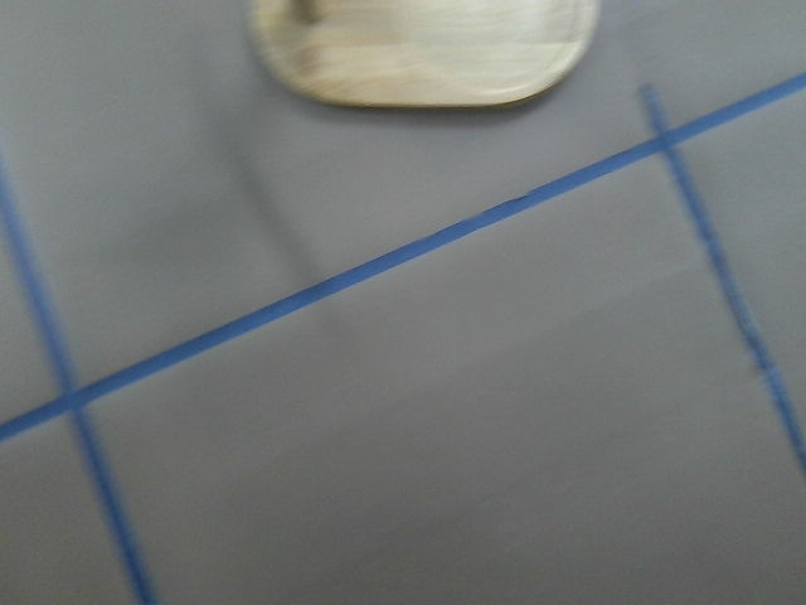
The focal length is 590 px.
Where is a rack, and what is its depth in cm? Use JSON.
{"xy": [428, 52], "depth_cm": 37.5}
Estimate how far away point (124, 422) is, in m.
0.354
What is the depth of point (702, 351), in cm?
37.1
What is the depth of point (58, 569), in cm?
34.4
